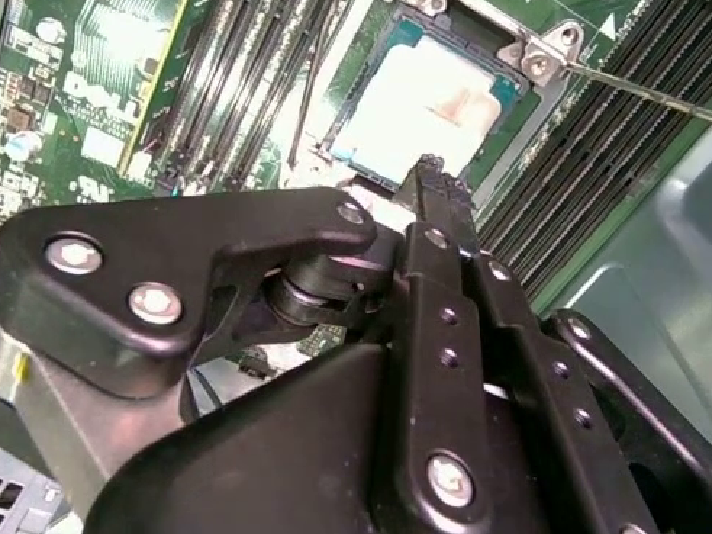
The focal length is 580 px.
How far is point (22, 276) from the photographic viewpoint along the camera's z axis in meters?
0.067

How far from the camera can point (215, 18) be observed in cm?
18.0

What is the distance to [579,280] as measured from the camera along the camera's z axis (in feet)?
0.751

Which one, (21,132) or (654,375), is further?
(21,132)

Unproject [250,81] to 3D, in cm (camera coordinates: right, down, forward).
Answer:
(-3.5, -6.2, 19.3)

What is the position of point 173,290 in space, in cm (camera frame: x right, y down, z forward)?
(-2.3, 0.3, 7.5)

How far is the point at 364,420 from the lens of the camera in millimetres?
75

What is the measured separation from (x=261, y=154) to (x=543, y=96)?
101 millimetres

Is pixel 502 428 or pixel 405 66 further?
pixel 405 66

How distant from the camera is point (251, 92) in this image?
19.4cm

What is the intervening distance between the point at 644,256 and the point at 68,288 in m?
0.193

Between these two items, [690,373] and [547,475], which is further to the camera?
[690,373]

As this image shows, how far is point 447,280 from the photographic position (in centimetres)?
10.7

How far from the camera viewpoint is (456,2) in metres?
0.176

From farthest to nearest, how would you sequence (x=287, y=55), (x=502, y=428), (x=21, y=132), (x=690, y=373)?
(x=21, y=132) > (x=287, y=55) > (x=690, y=373) > (x=502, y=428)

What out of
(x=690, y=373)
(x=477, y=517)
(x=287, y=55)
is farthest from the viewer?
(x=287, y=55)

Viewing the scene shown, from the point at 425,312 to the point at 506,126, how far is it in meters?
0.129

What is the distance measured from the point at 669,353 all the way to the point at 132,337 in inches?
6.50

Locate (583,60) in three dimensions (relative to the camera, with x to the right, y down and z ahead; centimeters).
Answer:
(7.6, -6.9, 18.5)

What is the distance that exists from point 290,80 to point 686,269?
0.475 feet

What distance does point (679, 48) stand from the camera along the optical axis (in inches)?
7.01

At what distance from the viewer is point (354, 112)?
7.54 inches

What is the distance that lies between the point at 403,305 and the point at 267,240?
2.5 cm
